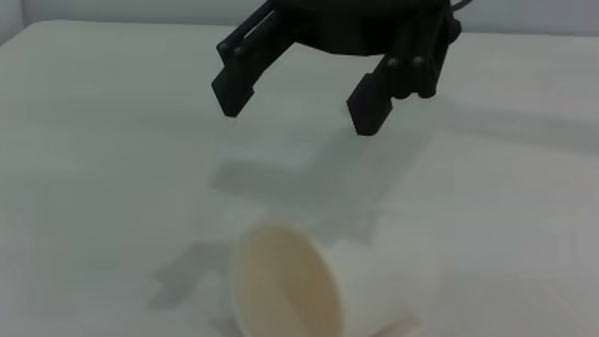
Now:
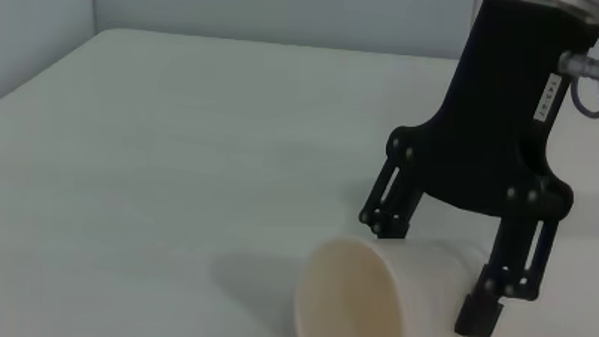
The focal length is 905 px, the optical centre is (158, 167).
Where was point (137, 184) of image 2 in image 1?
[66, 172]
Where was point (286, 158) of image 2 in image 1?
[214, 137]
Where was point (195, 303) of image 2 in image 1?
[124, 283]
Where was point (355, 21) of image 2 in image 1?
hidden
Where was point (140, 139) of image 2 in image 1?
[69, 128]
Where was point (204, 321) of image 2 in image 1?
[133, 300]
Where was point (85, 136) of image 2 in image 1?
[14, 129]
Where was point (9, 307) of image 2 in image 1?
out of view
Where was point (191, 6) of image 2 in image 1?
out of view
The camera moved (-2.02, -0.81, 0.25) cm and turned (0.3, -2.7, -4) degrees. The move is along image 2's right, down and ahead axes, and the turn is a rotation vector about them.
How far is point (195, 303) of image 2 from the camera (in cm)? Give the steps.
In image 1: (124, 283)
Lens distortion: small
Without the rotation = (124, 283) rotated by (-0.3, 2.7, 4) degrees = (158, 287)
Shift in x = 158 - 195 = -37 px
Pixels from centre = 158 - 158 = 0 px
Depth = (focal length · move right - pixels from centre · move ahead) / shift = (905 · (-2.02) - 0 · 0.25) / (-37) = (-1828.1 - 0) / (-37) = -1828.1 / (-37) = 49.4 cm
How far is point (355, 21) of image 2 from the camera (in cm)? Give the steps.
In image 1: hidden, so can't triangulate
Depth by eye ≈ 90.8 cm
